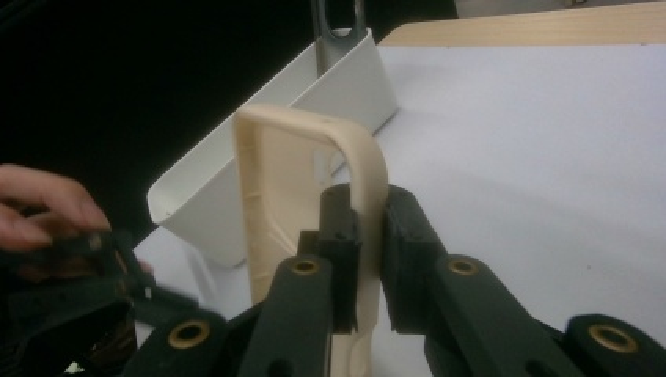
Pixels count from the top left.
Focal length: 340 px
the point at (30, 195) depth from viewpoint - 14.3 centimetres
depth of the point at (393, 106) - 37.8 centimetres
the point at (167, 252)/the point at (332, 85) farther from lens - the point at (167, 252)
the point at (186, 255) vs the point at (566, 250) nearer camera - the point at (566, 250)
